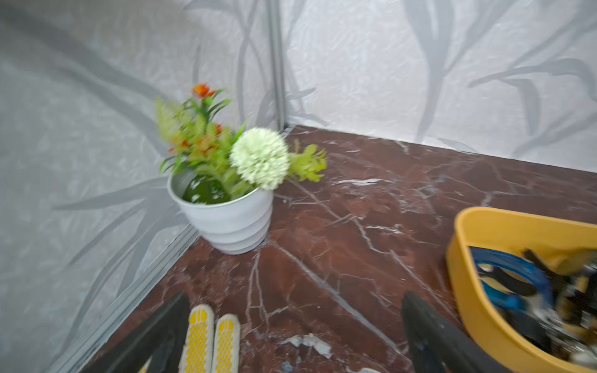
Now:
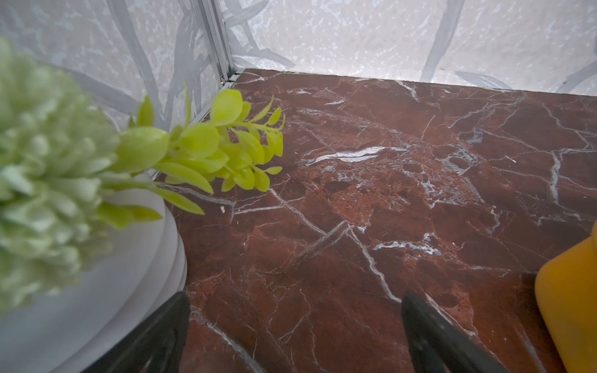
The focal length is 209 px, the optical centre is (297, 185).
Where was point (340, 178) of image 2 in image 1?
[351, 193]
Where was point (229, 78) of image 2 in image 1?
[284, 130]
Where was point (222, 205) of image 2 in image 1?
[284, 199]
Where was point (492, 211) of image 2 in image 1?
[438, 218]
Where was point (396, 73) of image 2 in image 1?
[397, 136]
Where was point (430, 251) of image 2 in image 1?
[397, 232]
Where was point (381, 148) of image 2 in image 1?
[379, 180]
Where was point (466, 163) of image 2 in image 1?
[429, 193]
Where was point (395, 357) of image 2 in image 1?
[370, 271]
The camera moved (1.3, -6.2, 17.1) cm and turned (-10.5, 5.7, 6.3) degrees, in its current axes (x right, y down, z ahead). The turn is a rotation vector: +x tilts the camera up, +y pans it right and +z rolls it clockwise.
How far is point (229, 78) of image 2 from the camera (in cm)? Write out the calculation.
In image 1: (284, 130)
Lens distortion: small, but non-square pixels can throw off triangulation
Depth ≈ 42.1 cm
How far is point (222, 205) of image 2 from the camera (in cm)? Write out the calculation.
In image 1: (284, 199)
Lens distortion: small
With the camera's turn undone = (284, 199) rotated by (10.5, -5.7, -6.3) degrees = (262, 163)
Disparity in y = 163 − 205 = -42 px
Pixels from centre = 163 − 185 = -22 px
Depth = (focal length × move down − pixels from centre × move ahead) ÷ disparity = (209 × (-6.2) − (-22) × 17.1) ÷ (-42) = (-1295.8 − (-376.2)) ÷ (-42) = -919.6 ÷ (-42) = 21.9 cm
